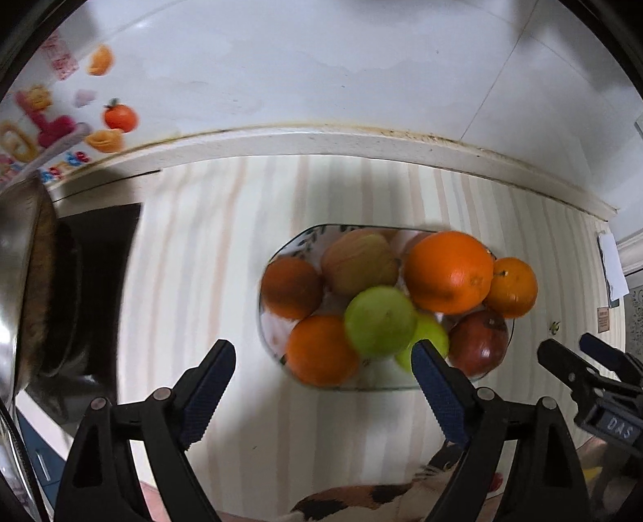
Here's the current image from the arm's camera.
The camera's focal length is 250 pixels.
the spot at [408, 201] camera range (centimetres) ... 29.3
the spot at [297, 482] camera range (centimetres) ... 19.4
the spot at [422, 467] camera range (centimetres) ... 19.7
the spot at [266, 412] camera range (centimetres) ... 22.1
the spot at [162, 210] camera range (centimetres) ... 29.1
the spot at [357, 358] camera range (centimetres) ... 19.7
